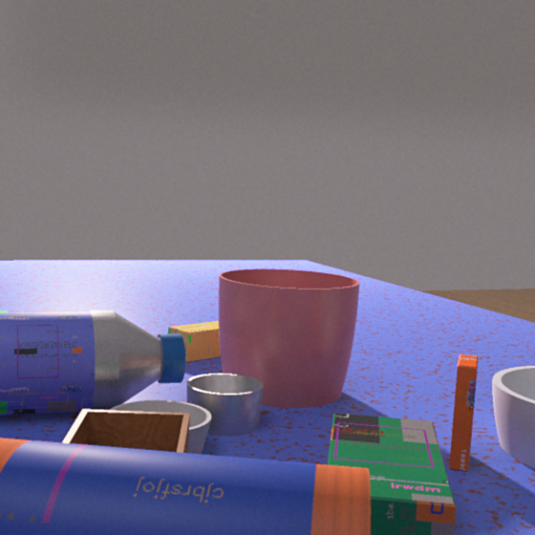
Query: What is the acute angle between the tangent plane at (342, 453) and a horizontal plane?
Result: 0°
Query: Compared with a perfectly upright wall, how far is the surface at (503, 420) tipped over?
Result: 11°
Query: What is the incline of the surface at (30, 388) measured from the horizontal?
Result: 75°
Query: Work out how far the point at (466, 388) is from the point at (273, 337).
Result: 13.2 centimetres
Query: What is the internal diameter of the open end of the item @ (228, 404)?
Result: 4.1 centimetres
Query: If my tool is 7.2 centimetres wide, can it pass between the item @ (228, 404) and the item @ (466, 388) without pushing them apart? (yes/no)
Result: yes
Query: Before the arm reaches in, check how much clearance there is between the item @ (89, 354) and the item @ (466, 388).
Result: 15.8 centimetres
